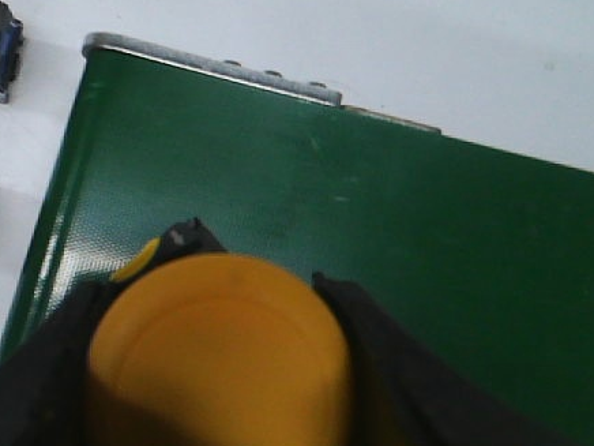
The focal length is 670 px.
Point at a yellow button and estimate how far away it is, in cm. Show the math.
Location: (222, 381)
Endpoints: (87, 392), (352, 392)
Size in pixels = 352 − 87 = 265 px
True size ≈ 3.9 cm
Distance from the camera = focal length × true size / size in pixels = 670 × 3.9 / 265 = 9.9 cm
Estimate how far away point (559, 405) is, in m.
0.19
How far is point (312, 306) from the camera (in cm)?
10.3
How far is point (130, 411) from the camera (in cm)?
9.6
